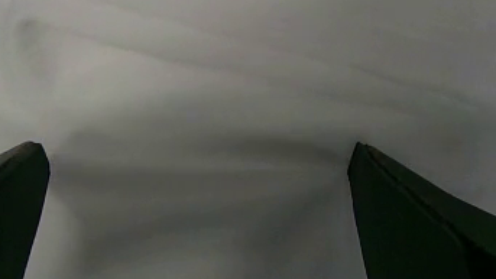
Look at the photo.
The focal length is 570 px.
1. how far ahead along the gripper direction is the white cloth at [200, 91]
1.8 cm
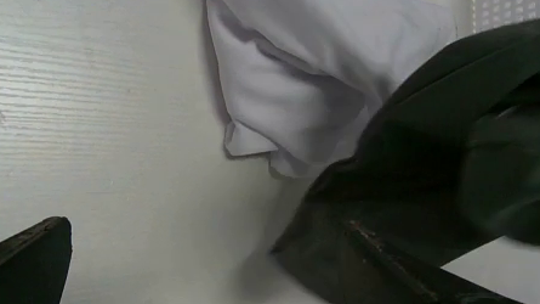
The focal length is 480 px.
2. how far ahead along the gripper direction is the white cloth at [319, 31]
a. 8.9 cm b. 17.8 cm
b
